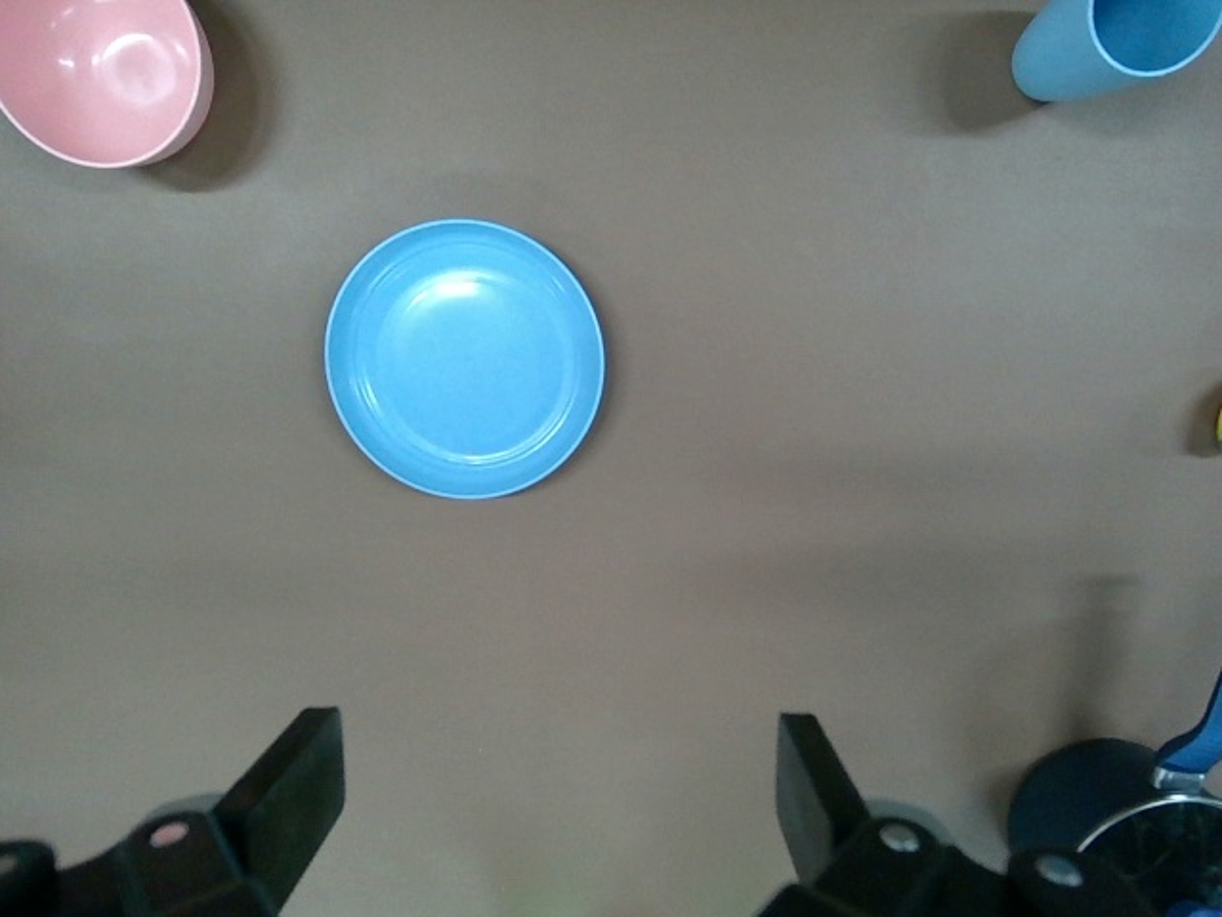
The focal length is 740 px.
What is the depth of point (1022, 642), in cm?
60.6
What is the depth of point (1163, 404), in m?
0.565
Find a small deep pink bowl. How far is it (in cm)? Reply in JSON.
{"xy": [104, 77], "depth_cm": 49.6}
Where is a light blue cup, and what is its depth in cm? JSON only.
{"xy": [1083, 48], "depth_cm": 44.1}
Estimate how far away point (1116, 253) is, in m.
0.540
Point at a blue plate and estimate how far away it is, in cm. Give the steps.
Position in the image: (464, 339)
Edge pixels: (325, 359), (604, 359)
Size in pixels = 604 - 325 = 279 px
True size ~ 20.1 cm
Distance = focal length * true size / size in pixels = 740 * 20.1 / 279 = 53.3 cm
